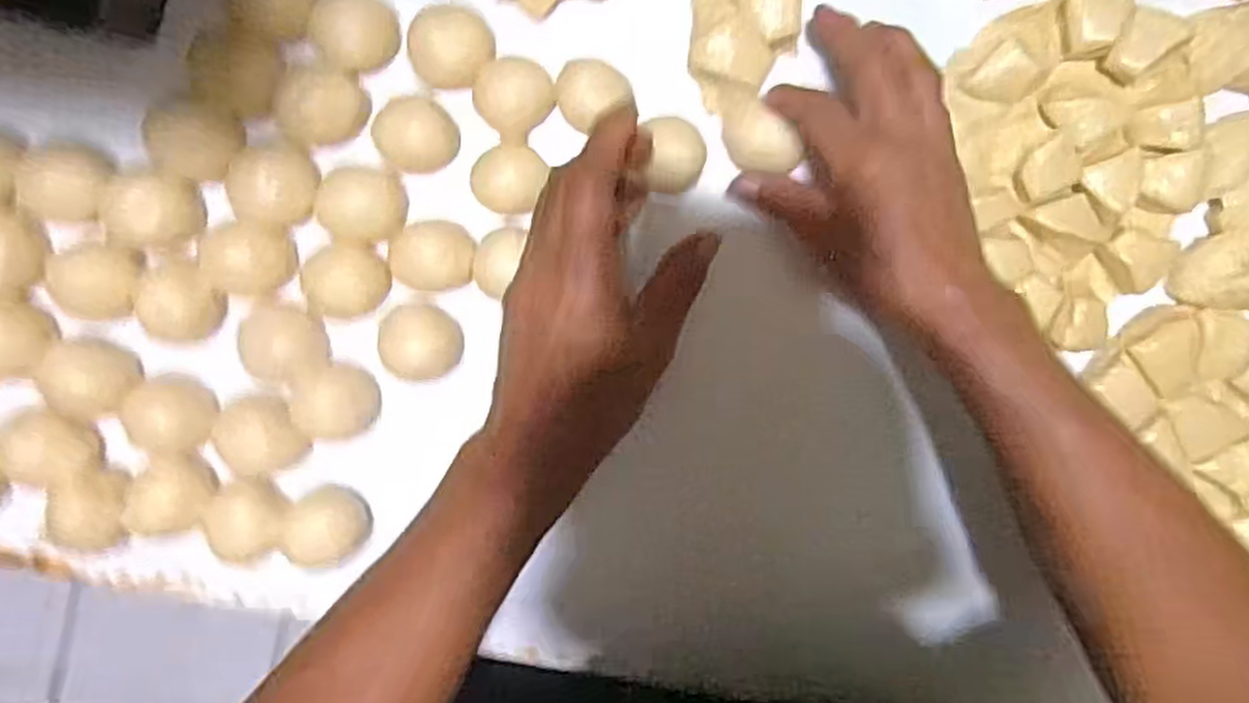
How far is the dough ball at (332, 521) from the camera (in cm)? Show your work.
Opposite edges: (284, 526), (371, 526)
Real size ≈ 5.0 cm
Size in the image = 371 - 284 = 87 px
Focal length ≈ 790 px
Depth = focal length * real size / size in the image = 790 * 5.0 / 87 = 45.4 cm
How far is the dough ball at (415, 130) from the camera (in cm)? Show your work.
Opposite edges: (371, 134), (460, 135)
Real size ≈ 4.9 cm
Size in the image = sqrt((460 - 371)^2 + (135 - 134)^2) = 89 px
Depth = focal length * real size / size in the image = 790 * 4.9 / 89 = 43.5 cm
